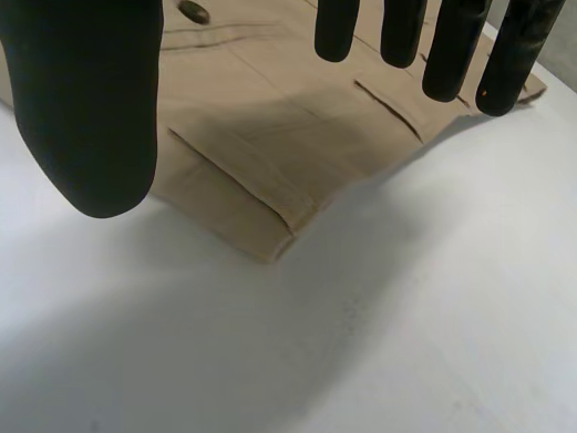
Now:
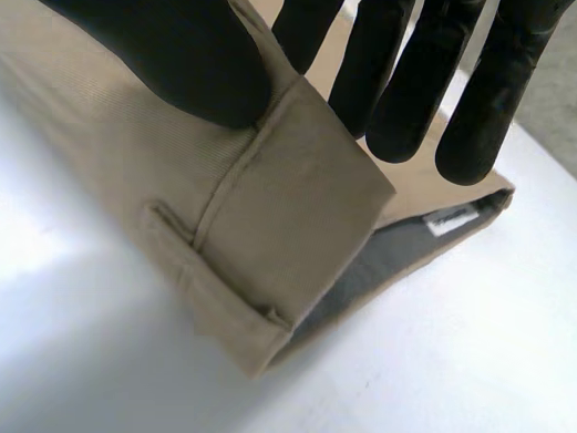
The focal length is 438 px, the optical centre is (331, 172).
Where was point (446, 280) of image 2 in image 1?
[493, 194]
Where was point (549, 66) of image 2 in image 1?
out of view
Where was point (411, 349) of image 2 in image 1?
[462, 250]
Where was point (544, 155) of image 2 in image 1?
out of view
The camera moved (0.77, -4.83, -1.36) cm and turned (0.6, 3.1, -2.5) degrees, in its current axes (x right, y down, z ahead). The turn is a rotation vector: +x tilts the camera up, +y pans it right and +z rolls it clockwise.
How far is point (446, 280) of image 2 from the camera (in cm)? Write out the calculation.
Match in image 1: (493, 194)
Lens distortion: small
With the camera's turn undone = (493, 194) rotated by (-0.6, -3.1, 2.5) degrees = (465, 205)
Shift in y = 205 - 280 = -75 px
Pixels from centre = 205 - 172 = 33 px
Depth = (focal length * move down - pixels from centre * move ahead) / shift = (438 * (-4.83) - 33 * (-1.36)) / (-75) = (-2115.54 - (-44.88)) / (-75) = -2070.66 / (-75) = 27.6 cm
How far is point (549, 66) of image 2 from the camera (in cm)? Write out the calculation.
Match in image 1: out of view, so can't triangulate
Estimated depth ≈ 59.5 cm
